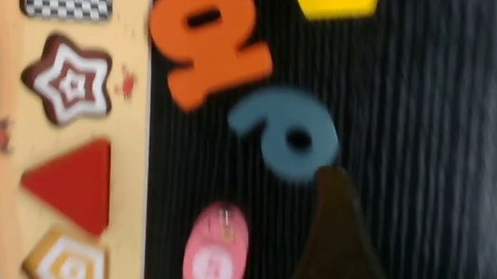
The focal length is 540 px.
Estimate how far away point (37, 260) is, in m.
0.203
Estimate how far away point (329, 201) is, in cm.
9.4
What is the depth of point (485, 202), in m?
0.185
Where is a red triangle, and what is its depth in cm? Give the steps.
Pixel: (73, 181)
Edges: (22, 185), (108, 187)
Size in pixels = √((108 − 22)² + (187 − 185)²) = 86 px
Actual size ≈ 3.1 cm
Depth = focal length × actual size ÷ size in pixels = 540 × 3.1 ÷ 86 = 19.5 cm
